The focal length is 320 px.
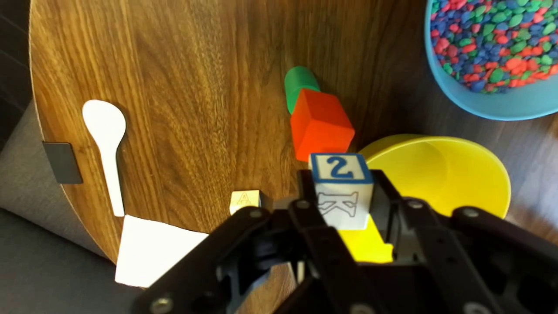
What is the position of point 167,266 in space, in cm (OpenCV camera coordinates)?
(-14.9, 14.2, 41.9)

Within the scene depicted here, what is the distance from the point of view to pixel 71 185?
35.0cm

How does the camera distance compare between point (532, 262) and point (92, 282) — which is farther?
point (92, 282)

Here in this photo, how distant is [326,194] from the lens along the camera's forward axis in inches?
6.19

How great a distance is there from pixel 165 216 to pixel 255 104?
0.179m

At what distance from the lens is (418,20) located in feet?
0.907

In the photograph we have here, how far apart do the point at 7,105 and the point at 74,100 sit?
140.8 cm

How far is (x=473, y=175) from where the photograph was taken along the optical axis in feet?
1.044

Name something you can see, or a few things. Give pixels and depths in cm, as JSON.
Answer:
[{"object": "letter block", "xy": [342, 194], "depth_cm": 15.7}]

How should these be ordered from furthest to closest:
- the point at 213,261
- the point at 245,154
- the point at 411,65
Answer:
the point at 245,154 → the point at 411,65 → the point at 213,261

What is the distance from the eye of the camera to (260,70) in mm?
293

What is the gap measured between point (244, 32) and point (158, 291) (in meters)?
0.240

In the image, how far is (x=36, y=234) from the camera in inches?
44.99

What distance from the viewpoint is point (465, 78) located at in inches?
10.40

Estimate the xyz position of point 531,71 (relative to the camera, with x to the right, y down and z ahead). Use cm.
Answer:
(20.5, -7.2, 26.3)

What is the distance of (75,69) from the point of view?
0.287 m

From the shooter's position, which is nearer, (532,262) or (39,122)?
(532,262)

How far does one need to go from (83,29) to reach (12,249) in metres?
1.167
